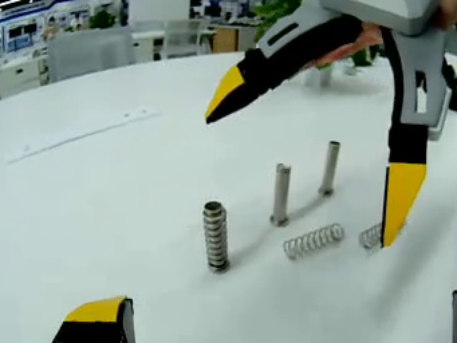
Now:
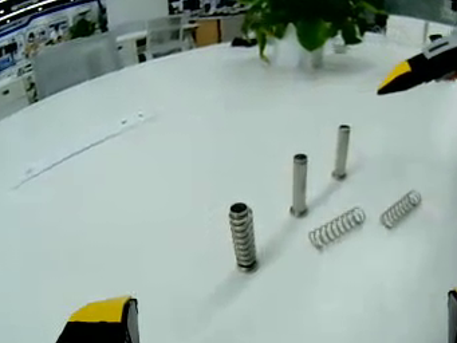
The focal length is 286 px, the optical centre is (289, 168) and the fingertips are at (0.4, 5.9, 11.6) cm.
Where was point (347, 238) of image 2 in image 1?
[323, 253]
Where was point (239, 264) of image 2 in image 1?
[210, 263]
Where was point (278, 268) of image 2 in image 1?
[250, 274]
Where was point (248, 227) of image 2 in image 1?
[221, 225]
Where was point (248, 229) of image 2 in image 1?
[221, 228]
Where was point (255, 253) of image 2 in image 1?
[226, 254]
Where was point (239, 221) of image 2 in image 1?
[212, 219]
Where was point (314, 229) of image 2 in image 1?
[289, 240]
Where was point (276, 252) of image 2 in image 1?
[250, 257]
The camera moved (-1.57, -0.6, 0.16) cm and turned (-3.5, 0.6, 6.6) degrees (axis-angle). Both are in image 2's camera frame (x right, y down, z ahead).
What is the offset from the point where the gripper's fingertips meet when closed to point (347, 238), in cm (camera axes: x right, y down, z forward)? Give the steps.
Same point in image 1: (323, 253)
Lens distortion: too large to triangulate
Depth by eye ~ 23.3 cm
Right of the camera ~ 4.9 cm
Down from the camera ~ 5.9 cm
From the fingertips = (right, down, depth) - fingertips = (4.9, 5.9, 23.3) - (0.4, 5.9, 11.6) = (4.5, 0.0, 11.7) cm
Between the fingers? no
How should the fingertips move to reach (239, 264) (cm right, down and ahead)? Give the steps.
Same point in image 1: (210, 263)
Lens distortion: too large to triangulate
Depth by eye ~ 20.2 cm
Right of the camera ~ -3.7 cm
Down from the camera ~ 7.2 cm
From the fingertips = (right, down, depth) - fingertips = (-3.7, 7.2, 20.2) - (0.4, 5.9, 11.6) = (-4.1, 1.3, 8.6) cm
Between the fingers? no
